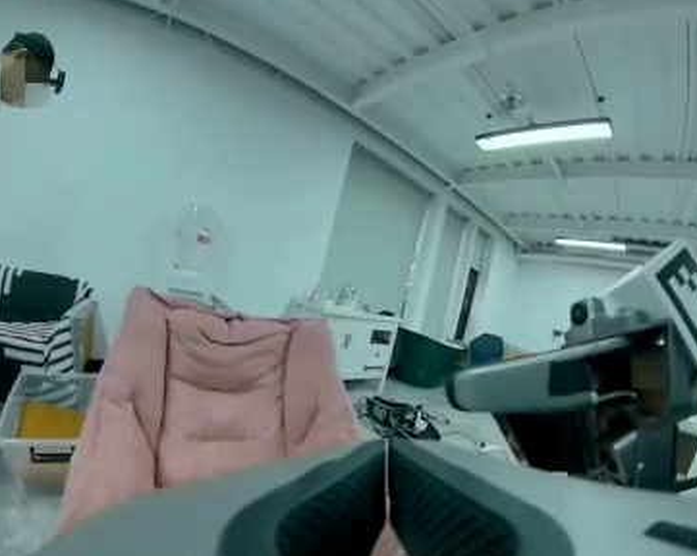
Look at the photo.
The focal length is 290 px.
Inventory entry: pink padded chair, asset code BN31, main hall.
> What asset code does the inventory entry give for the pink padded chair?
The asset code given for the pink padded chair is BN31.
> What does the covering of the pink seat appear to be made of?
Soft padded fabric
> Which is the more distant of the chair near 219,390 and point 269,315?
Point 269,315 is further.
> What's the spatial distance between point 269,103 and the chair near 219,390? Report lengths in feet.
I'd say 7.9 feet.
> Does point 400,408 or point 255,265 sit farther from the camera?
Point 255,265 lies farther out.
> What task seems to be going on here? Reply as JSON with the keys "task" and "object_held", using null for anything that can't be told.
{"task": null, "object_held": null}
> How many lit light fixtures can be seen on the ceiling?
There are two lit light fixtures on the ceiling.
